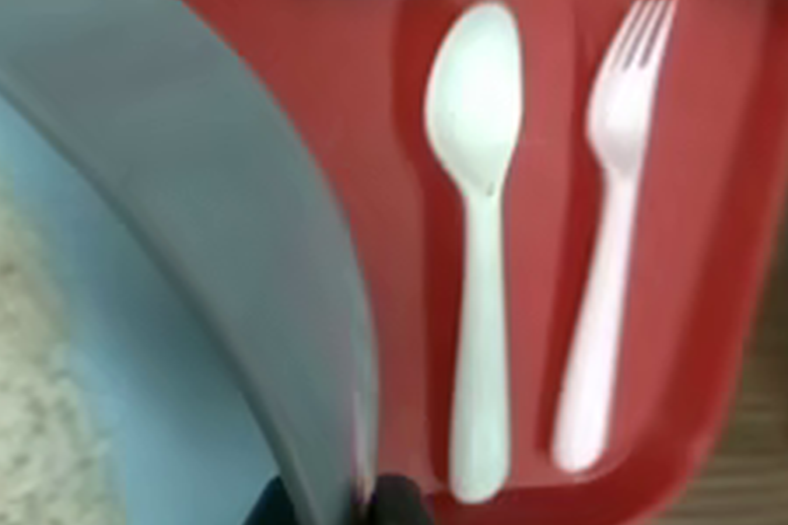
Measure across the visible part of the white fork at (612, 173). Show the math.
Actual span ≈ 15.4 cm
Edge pixels: (566, 470), (640, 0)
Apparent span = √((640 - 566)² + (470 - 0)²) = 476 px
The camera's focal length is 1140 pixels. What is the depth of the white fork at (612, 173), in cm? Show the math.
Depth = focal length · actual span / apparent span = 1140 · 15.4 / 476 = 36.9 cm
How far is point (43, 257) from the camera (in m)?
0.111
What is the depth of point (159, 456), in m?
0.112
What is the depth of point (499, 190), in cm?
32.8
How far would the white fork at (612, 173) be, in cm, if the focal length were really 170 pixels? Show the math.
Depth = focal length · actual span / apparent span = 170 · 15.4 / 476 = 5.5 cm
